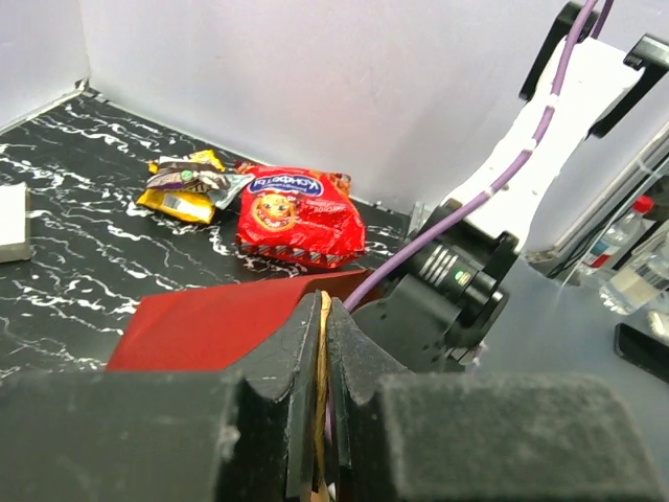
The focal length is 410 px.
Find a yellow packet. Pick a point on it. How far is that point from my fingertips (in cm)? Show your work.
Where the fingertips would meet: at (321, 306), depth: about 14.9 cm
Yellow packet: at (193, 208), depth: about 64.3 cm
Forward = object depth - fingertip depth = 64.3 - 14.9 = 49.4 cm
Right of the fingertips: about -20.7 cm
Down from the fingertips: about -9.0 cm
Total distance = sqrt(forward^2 + right^2 + down^2) = sqrt(49.4^2 + (-20.7)^2 + (-9.0)^2) = 54.3 cm
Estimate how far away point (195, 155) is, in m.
0.726
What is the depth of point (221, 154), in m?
0.798
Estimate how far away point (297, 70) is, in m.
0.712
